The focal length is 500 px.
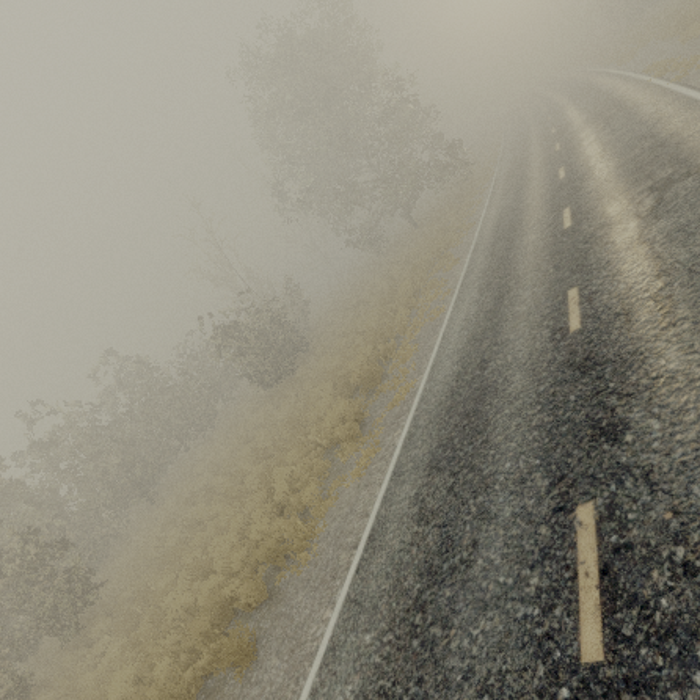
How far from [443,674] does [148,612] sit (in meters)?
10.3

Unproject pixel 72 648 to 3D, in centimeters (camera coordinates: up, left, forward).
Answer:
(-852, 779, 1438)

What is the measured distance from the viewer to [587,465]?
4.91 meters

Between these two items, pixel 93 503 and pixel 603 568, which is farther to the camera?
pixel 93 503

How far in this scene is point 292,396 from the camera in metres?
20.8

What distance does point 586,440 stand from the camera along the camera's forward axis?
17.1 ft

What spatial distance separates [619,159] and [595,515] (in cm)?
1137

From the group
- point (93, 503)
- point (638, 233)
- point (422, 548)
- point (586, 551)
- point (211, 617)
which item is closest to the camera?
point (586, 551)

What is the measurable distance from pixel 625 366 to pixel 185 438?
85.9 feet

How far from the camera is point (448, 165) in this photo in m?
32.2

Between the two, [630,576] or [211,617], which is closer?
[630,576]

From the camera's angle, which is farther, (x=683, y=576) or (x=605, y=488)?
(x=605, y=488)

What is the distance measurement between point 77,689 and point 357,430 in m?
8.82

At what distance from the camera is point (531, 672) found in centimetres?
363

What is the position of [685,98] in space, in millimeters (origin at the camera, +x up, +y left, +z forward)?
(6541, -8783, 12893)

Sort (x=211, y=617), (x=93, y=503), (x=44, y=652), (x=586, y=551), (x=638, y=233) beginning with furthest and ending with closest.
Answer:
(x=93, y=503)
(x=44, y=652)
(x=211, y=617)
(x=638, y=233)
(x=586, y=551)

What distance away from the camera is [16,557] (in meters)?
15.0

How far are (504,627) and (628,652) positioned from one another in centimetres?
114

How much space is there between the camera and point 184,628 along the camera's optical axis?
993cm

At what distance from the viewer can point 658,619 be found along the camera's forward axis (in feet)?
10.6

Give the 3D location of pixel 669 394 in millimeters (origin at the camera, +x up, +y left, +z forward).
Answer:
(-460, -3259, 4853)

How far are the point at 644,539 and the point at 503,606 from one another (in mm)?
1376

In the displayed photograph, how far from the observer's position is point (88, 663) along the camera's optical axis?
12.6 metres
